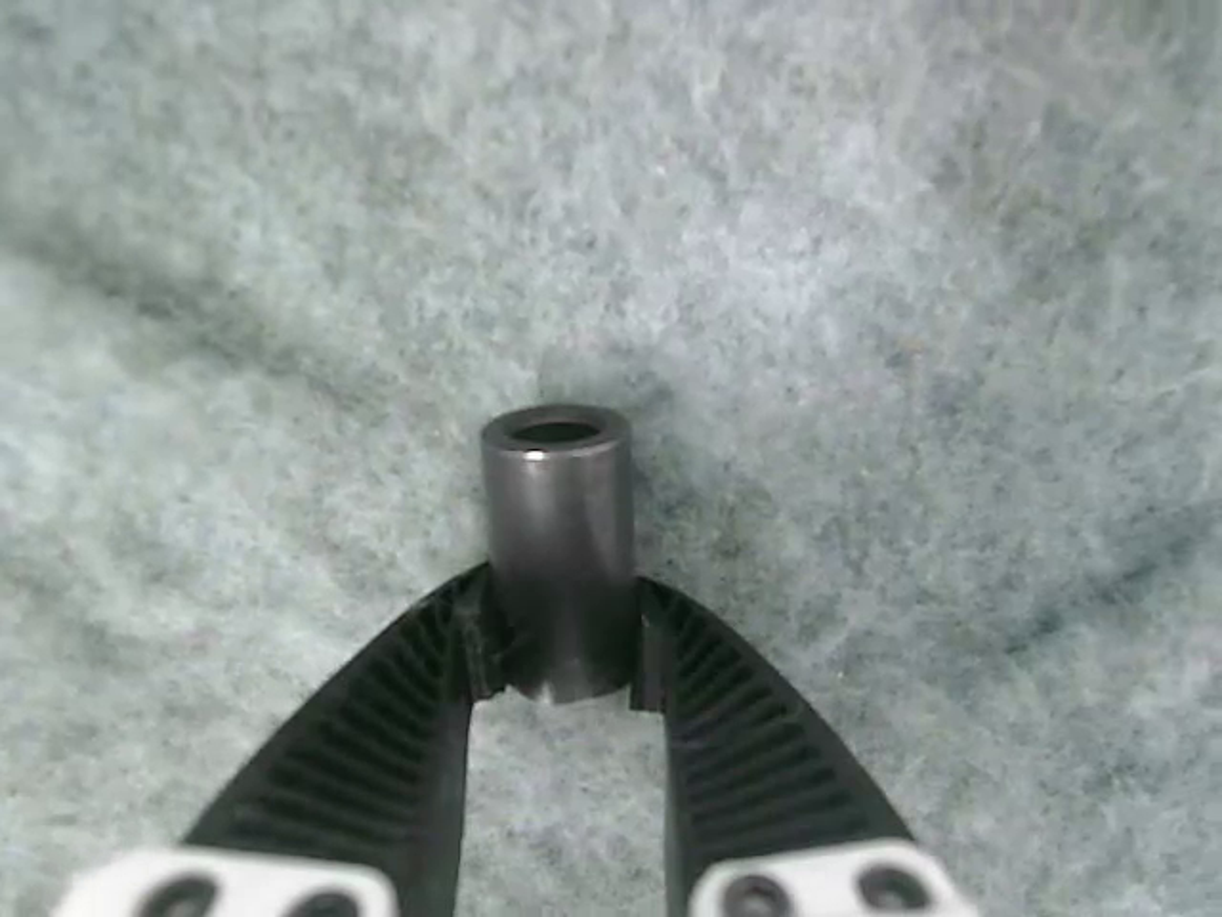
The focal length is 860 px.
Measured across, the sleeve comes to 1.8 centimetres.
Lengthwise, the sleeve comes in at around 3.9 centimetres.
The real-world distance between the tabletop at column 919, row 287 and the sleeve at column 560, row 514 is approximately 5.7 centimetres.
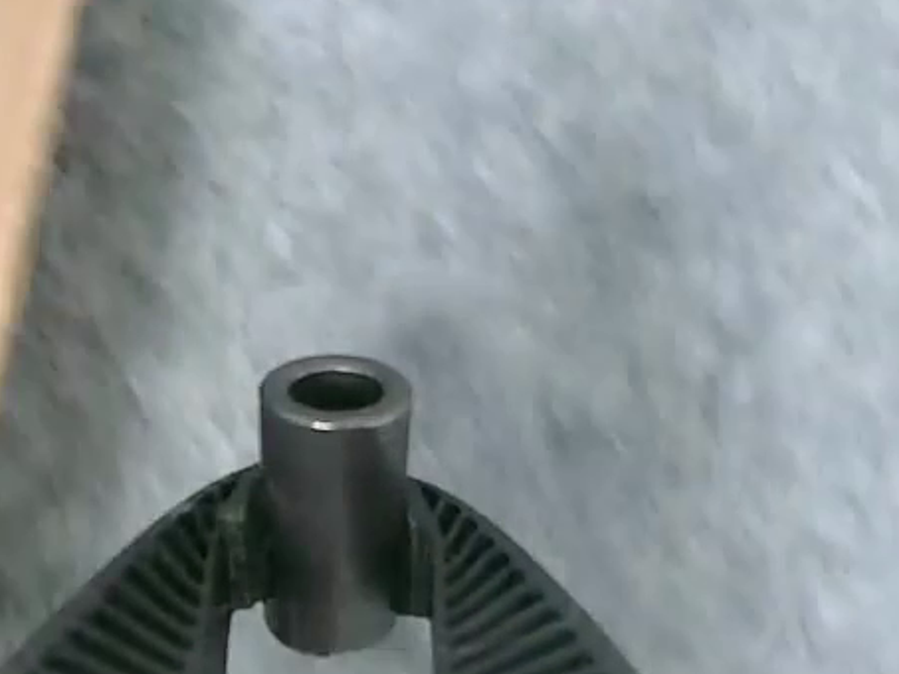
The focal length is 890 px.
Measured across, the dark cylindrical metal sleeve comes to 1.7 centimetres.
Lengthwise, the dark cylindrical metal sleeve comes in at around 3.8 centimetres.
